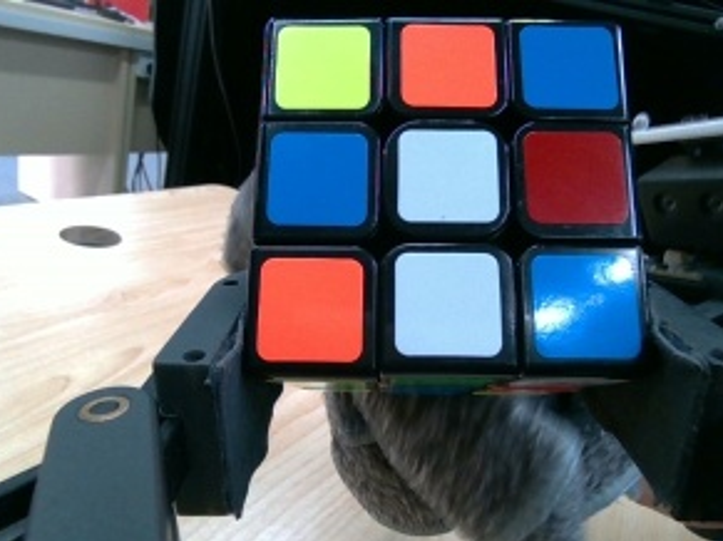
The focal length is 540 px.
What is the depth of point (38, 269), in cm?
39.9
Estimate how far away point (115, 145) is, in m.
1.82
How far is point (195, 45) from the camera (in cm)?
142.6
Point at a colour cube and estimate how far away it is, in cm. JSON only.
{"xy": [445, 259], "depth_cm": 8.3}
